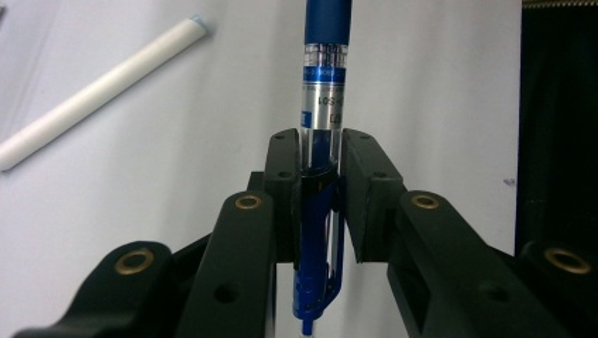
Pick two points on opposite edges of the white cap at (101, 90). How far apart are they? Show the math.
Actual size ≈ 1.2 cm
Edges: (95, 81), (108, 100)
Size in pixels = √((108 - 95)² + (100 - 81)²) = 23 px
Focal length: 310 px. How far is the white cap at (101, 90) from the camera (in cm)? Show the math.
Depth = focal length · actual size / size in pixels = 310 · 1.2 / 23 = 16.2 cm
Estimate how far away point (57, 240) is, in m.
0.165
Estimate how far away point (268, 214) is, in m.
0.069
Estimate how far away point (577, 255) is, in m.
0.058
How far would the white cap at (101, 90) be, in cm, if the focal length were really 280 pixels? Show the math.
Depth = focal length · actual size / size in pixels = 280 · 1.2 / 23 = 14.6 cm
